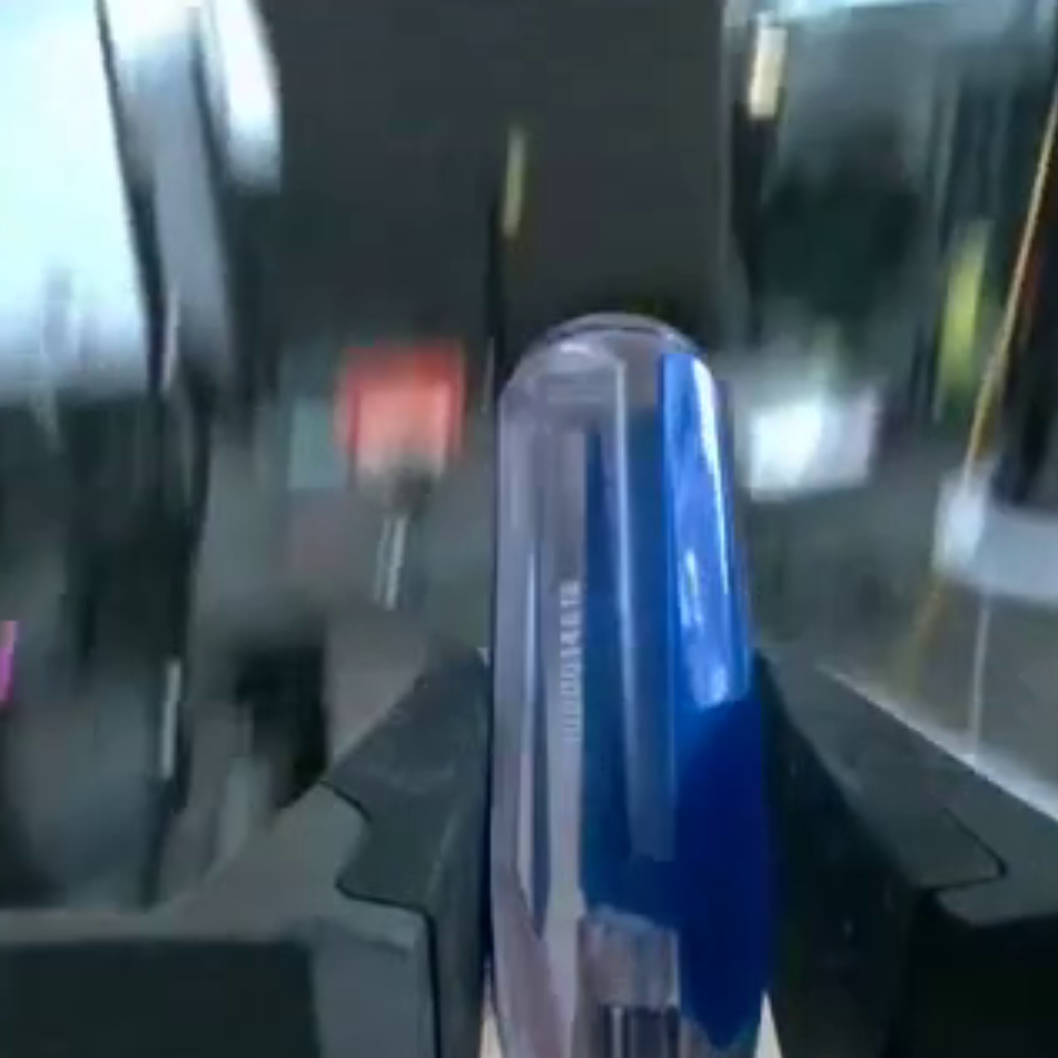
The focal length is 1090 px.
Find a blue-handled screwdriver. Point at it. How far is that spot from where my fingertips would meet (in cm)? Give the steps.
Where the fingertips would meet: pixel (618, 687), depth ≈ 10.9 cm
Blue-handled screwdriver: pixel (619, 702), depth ≈ 8.4 cm
Forward = object depth - fingertip depth = 8.4 - 10.9 = -2.5 cm
Right of the fingertips ≈ -0.2 cm
Down from the fingertips ≈ -0.3 cm
Straight-line distance = sqrt(forward^2 + right^2 + down^2) = sqrt((-2.5)^2 + (-0.2)^2 + (-0.3)^2) = 2.5 cm
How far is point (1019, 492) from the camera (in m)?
2.032
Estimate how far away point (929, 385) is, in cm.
284.9
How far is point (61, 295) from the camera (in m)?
2.744
